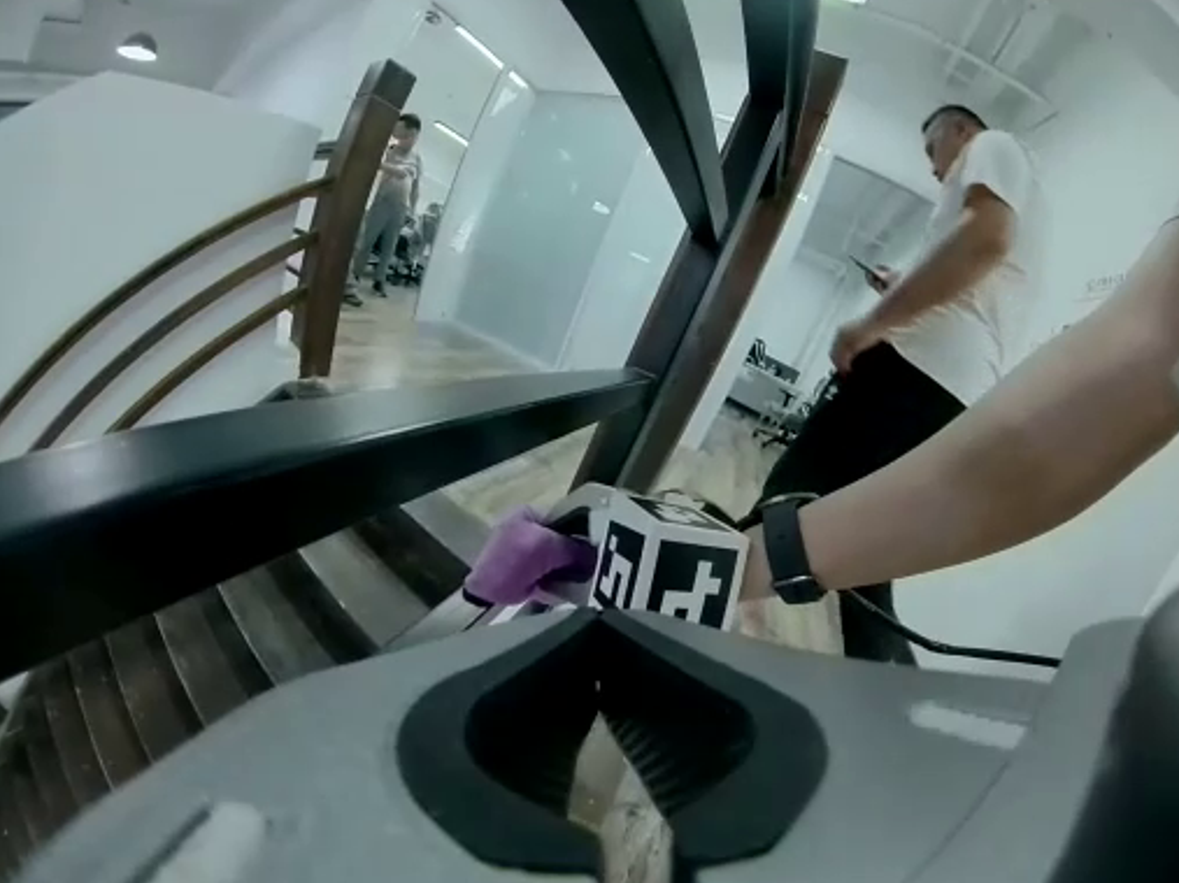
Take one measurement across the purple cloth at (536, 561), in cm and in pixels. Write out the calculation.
Actual span: about 7.5 cm
Opposite edges: (512, 604), (554, 532)
Span in pixels = sqrt((554 - 512)^2 + (604 - 532)^2) = 83 px
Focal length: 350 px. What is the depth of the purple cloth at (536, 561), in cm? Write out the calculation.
Depth = focal length * actual span / span in pixels = 350 * 7.5 / 83 = 31.6 cm
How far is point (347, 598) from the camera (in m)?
0.70
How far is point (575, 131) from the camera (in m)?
2.30
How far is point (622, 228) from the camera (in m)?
2.36
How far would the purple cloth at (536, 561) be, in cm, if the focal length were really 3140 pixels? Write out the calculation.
Depth = focal length * actual span / span in pixels = 3140 * 7.5 / 83 = 283.7 cm
